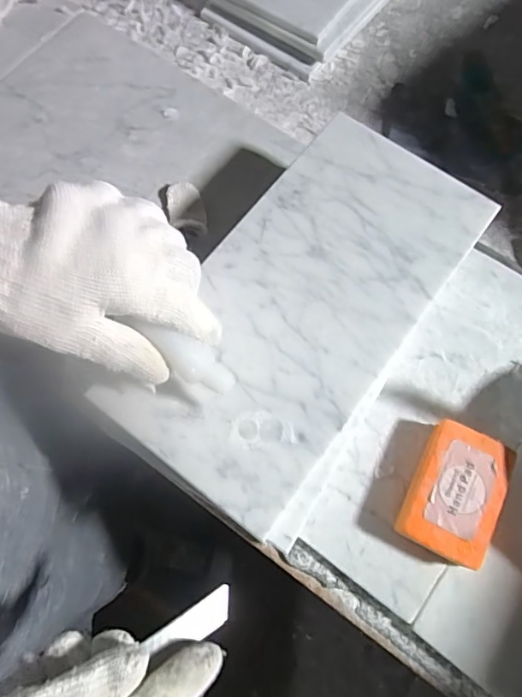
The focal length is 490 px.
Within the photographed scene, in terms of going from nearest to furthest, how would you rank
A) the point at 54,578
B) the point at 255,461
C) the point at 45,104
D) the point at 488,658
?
the point at 255,461, the point at 488,658, the point at 54,578, the point at 45,104

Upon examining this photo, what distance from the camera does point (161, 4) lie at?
1.843 ft

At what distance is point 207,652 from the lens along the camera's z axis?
268 mm

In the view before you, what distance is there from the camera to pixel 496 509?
0.35 m

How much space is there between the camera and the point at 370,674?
1028mm

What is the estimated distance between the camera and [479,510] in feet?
1.16

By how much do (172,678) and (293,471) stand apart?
0.13 meters

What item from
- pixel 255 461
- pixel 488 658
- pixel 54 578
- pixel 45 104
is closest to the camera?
pixel 255 461

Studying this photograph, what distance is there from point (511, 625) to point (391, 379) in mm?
200

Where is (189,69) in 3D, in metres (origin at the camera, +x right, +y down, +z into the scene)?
(-0.078, -0.303, 0.529)

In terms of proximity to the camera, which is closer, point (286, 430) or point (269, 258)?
point (286, 430)

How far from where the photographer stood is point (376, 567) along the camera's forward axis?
36.7cm

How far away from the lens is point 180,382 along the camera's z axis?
32.8 centimetres

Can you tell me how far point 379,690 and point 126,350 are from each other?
1084 mm

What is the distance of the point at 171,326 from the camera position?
272 mm

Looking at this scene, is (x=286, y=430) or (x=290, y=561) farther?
(x=290, y=561)

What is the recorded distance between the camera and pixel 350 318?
34.6 centimetres

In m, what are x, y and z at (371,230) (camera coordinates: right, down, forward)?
(0.084, -0.089, 0.370)

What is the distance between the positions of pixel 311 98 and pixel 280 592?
3.223ft

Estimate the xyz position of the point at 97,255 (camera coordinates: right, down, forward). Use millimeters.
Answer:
(-80, -46, 239)

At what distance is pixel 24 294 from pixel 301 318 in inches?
7.10

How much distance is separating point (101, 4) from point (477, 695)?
76.1cm

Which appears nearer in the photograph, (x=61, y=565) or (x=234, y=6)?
(x=61, y=565)
